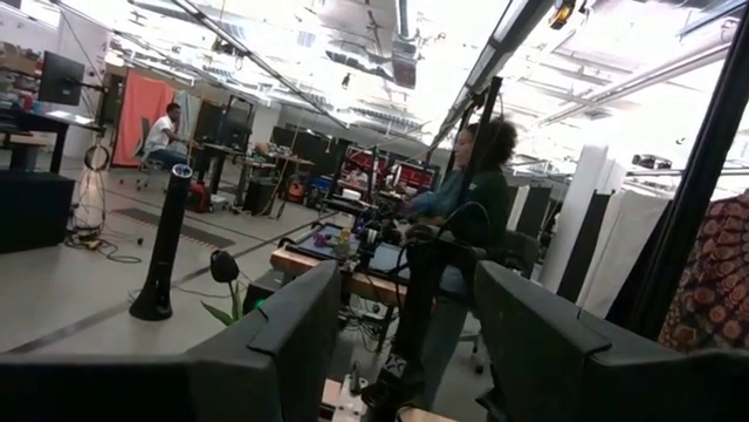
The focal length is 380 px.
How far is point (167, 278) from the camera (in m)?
2.48
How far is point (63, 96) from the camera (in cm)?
340.7
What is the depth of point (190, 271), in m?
3.30
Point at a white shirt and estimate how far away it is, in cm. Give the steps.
Position in the image: (157, 141)
Endpoints: (153, 150), (166, 116)
Span in pixels = √((166 − 153)² + (150 − 116)²) = 36 px
Real span ≈ 50.9 cm
Distance from the camera = focal length × real span ÷ span in pixels = 380 × 50.9 ÷ 36 = 537.3 cm
